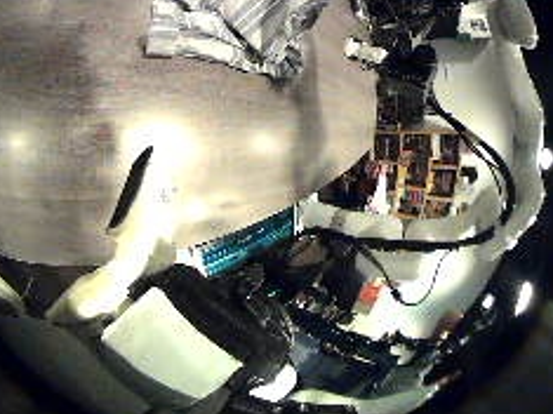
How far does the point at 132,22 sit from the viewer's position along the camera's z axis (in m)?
0.09

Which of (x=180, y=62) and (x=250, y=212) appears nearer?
(x=180, y=62)

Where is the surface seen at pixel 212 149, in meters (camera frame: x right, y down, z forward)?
(-0.094, -0.081, 0.245)

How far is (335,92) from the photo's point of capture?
0.46 meters

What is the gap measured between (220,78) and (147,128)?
13.2 cm

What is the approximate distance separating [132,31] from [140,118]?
0.12 m

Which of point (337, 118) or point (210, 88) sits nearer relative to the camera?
point (210, 88)

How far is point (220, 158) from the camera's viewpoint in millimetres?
259

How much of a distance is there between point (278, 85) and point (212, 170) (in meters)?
0.21

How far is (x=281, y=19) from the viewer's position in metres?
0.14

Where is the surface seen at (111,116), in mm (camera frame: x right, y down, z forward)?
(-188, -84, 131)

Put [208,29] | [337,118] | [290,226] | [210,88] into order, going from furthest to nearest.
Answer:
[290,226] > [337,118] > [210,88] > [208,29]

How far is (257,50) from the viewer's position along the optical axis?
0.19 metres

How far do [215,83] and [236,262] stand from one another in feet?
1.45

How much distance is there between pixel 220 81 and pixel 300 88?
21.1 cm

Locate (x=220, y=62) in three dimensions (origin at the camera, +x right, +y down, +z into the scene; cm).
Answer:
(-8.0, -20.3, 18.8)

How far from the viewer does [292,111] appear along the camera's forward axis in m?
0.34

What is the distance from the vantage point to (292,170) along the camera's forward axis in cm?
40.3

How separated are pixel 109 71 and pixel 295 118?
351 millimetres

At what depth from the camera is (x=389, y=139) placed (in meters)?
2.16

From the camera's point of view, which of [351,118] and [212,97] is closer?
[212,97]

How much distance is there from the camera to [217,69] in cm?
19.7

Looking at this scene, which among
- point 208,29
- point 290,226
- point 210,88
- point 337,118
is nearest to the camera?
point 208,29
